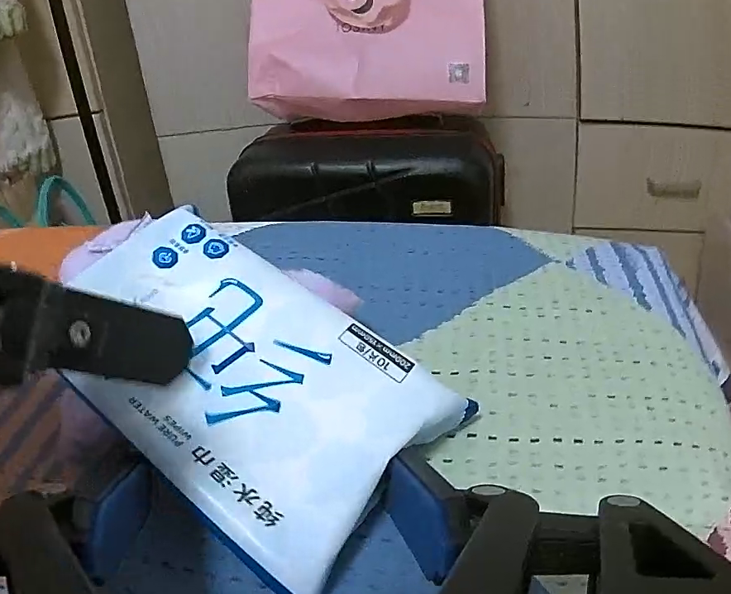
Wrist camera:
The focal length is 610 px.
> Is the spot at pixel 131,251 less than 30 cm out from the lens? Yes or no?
yes
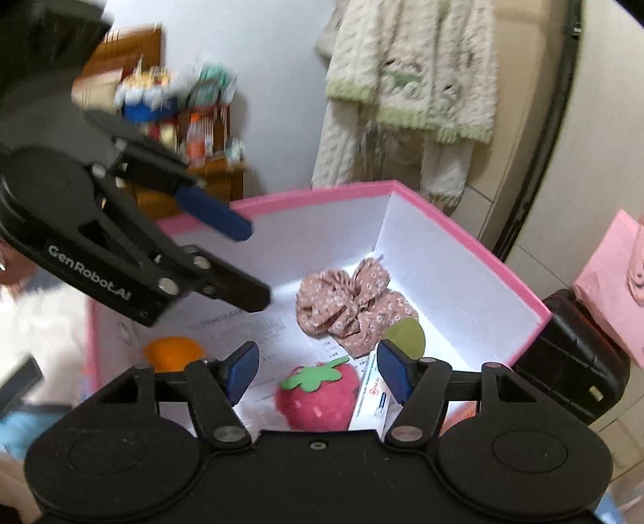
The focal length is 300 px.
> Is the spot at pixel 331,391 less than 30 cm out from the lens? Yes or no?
yes
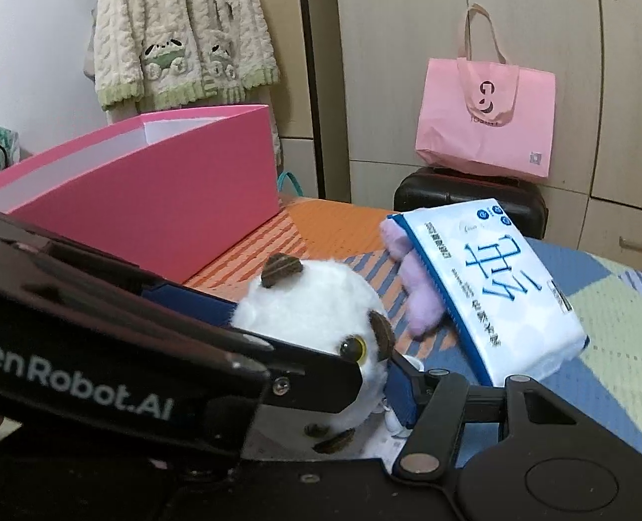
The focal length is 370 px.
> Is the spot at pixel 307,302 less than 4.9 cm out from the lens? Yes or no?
no
